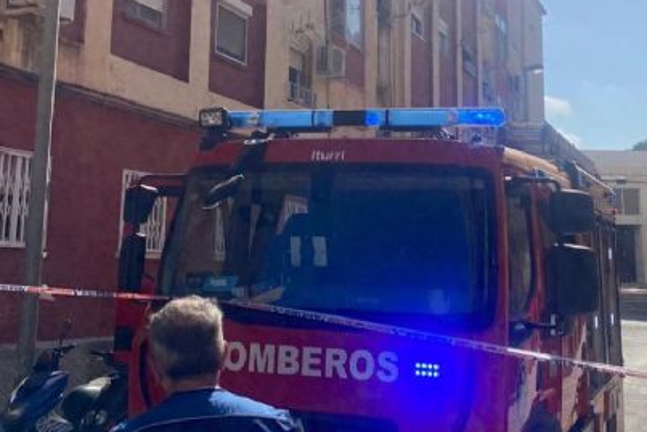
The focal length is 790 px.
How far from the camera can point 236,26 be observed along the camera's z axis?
13881 millimetres

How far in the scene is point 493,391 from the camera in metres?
3.38

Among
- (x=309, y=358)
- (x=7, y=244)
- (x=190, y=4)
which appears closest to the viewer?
(x=309, y=358)

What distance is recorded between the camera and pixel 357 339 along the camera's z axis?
3.51m

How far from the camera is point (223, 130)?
4786mm

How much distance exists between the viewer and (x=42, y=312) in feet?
31.5

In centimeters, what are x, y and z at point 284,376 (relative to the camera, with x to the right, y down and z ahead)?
(-18, 73, 360)

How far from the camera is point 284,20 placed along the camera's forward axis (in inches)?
593

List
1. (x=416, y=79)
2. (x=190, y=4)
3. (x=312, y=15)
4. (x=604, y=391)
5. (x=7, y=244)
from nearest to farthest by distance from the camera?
(x=604, y=391) → (x=7, y=244) → (x=190, y=4) → (x=312, y=15) → (x=416, y=79)

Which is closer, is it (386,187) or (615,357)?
(386,187)

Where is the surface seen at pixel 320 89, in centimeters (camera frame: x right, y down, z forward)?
(-7, -266, 1647)

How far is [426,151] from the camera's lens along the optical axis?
3.88 meters

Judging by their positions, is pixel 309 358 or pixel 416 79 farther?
pixel 416 79

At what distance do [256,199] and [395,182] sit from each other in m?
0.77

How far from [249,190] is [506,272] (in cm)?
142

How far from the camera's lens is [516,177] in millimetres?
3843

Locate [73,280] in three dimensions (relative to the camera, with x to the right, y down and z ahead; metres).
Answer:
(-3.16, 0.81, 9.97)

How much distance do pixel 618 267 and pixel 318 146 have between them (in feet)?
14.3

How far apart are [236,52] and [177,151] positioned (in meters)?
2.73

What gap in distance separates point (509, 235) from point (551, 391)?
1.05 metres

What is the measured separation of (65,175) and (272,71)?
5.62 m

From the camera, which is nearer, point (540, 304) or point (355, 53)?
point (540, 304)

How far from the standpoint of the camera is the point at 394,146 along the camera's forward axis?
3941mm
